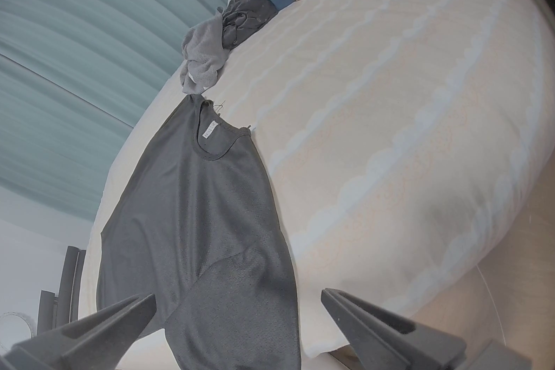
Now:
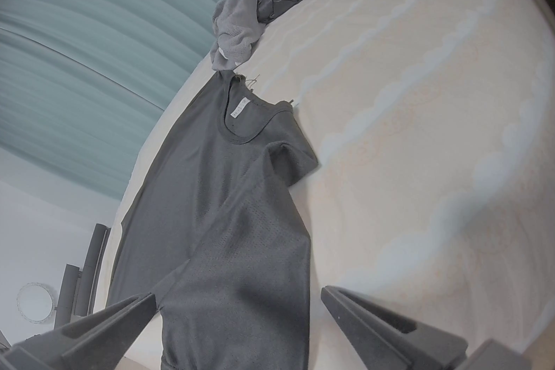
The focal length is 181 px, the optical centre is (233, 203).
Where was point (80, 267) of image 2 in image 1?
[56, 292]
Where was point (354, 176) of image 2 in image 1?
[292, 178]
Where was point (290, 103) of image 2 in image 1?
[248, 128]
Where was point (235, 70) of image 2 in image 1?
[204, 94]
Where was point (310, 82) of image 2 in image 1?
[263, 110]
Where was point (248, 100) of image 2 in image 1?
[216, 123]
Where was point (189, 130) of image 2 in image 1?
[165, 148]
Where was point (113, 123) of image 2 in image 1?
[82, 141]
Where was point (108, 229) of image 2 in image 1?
[81, 251]
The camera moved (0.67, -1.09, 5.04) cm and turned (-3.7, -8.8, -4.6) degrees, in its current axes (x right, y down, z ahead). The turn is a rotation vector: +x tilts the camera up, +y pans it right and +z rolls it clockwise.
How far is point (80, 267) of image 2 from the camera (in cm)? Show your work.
In image 1: (56, 292)
Lens distortion: too large to triangulate
Estimated depth: about 176.7 cm
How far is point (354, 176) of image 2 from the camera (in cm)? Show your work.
In image 1: (292, 178)
Lens distortion: too large to triangulate
Estimated depth: about 9.1 cm
